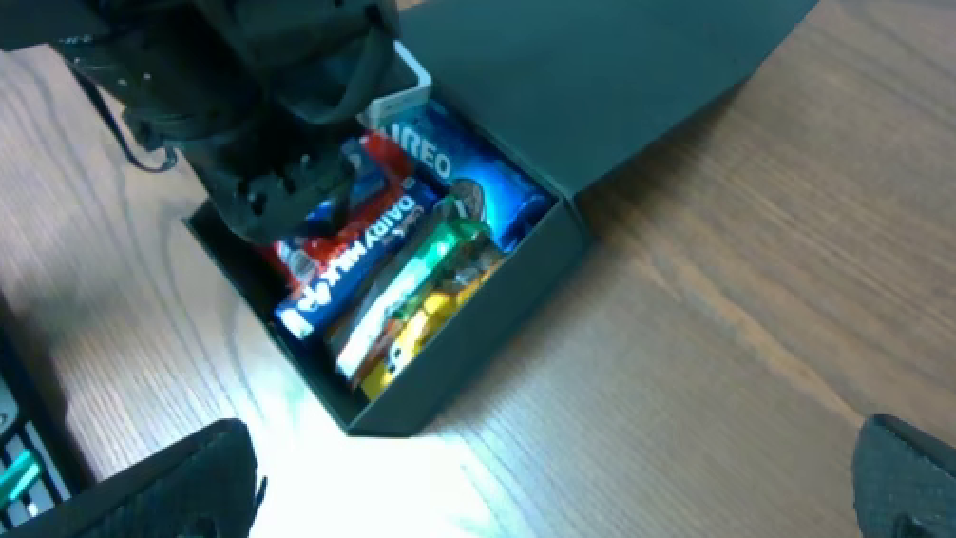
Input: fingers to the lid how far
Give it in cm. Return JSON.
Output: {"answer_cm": 37.6}
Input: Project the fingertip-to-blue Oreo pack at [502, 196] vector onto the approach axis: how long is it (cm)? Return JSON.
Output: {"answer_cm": 26.6}
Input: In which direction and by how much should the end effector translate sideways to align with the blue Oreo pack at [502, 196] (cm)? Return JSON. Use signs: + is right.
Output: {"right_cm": -2.7}
